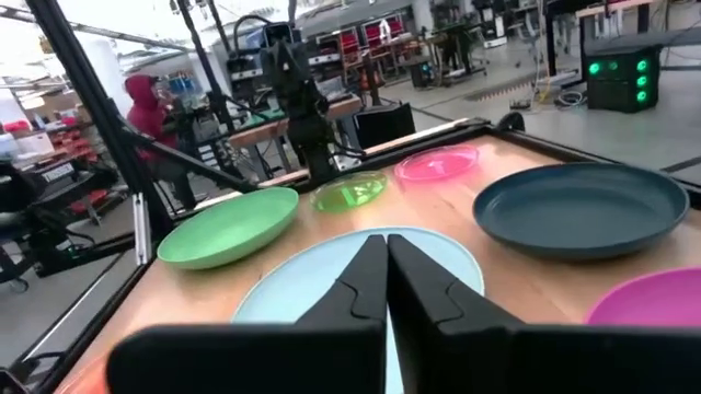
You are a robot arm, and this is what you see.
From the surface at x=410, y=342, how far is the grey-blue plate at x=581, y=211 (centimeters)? about 41cm
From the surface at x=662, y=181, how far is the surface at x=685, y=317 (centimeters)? about 18cm
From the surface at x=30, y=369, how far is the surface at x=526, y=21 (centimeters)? about 561cm
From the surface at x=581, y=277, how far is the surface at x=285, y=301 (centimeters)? about 30cm
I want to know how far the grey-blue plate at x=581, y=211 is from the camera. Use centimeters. about 41cm
